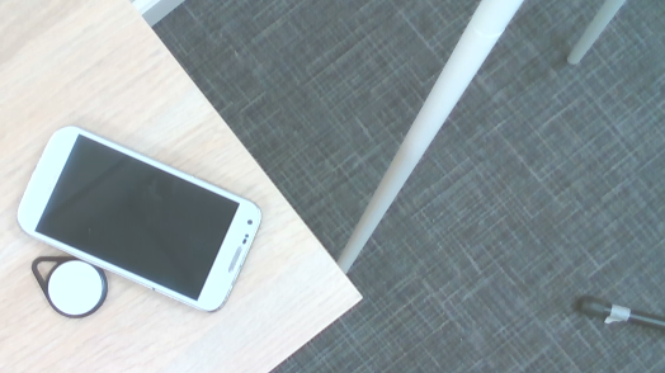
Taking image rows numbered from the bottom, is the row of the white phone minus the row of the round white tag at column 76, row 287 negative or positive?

positive

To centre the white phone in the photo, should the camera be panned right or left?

left

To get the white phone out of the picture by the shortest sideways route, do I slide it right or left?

left

